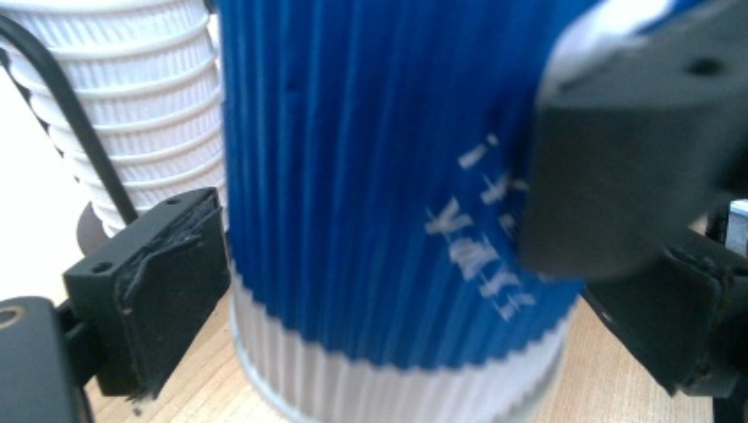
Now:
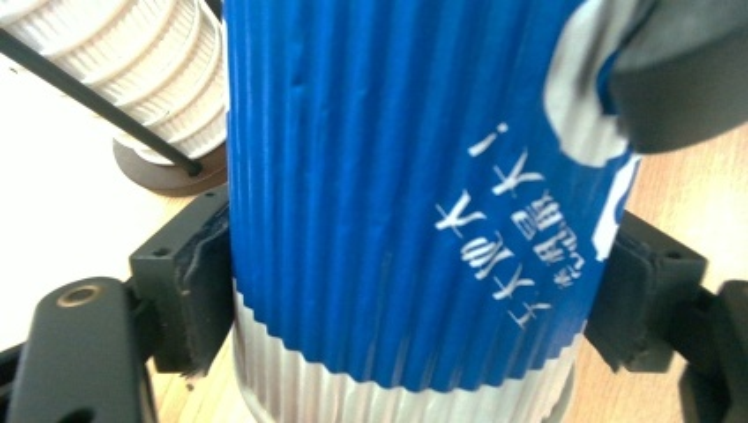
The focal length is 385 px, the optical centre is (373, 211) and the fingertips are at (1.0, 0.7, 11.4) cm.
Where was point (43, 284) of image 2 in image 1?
out of view
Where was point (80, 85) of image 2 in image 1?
[90, 128]
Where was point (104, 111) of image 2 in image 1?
[98, 159]
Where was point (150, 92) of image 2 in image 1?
[150, 158]
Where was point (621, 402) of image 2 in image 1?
out of view
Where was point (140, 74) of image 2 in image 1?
[149, 140]
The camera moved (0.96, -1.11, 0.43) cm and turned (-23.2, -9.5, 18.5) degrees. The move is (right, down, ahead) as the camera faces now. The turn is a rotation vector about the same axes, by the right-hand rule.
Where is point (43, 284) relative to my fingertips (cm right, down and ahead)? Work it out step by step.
In image 1: out of view, so can't triangulate
Depth by eye ≈ 21.2 cm
Right of the camera ≈ -18.4 cm
Down from the camera ≈ 4.1 cm
Offset = (right, down, depth) - fingertips = (-18.4, 4.1, 21.2) - (1.0, 0.7, 11.4) = (-19.4, 3.4, 9.8) cm
Between the fingers? no
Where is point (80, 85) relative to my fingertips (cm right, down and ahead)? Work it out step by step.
In image 1: (90, 128)
Lens distortion: small
Without the rotation = (90, 128) rotated by (23.2, 9.5, -18.5) degrees = (114, 57)
Shift in x = 114 - 80 = 34 px
Pixels from centre = 114 - 373 = -259 px
Depth = (focal length · move right - pixels from centre · move ahead) / shift = (385 · 0.96 - (-259) · 0.43) / 34 = (369.6 - (-111.37)) / 34 = 480.97 / 34 = 14.1 cm
Right of the camera ≈ -10.9 cm
Down from the camera ≈ -4.7 cm
Offset = (right, down, depth) - fingertips = (-10.9, -4.7, 14.1) - (1.0, 0.7, 11.4) = (-11.9, -5.4, 2.7) cm
Between the fingers? no
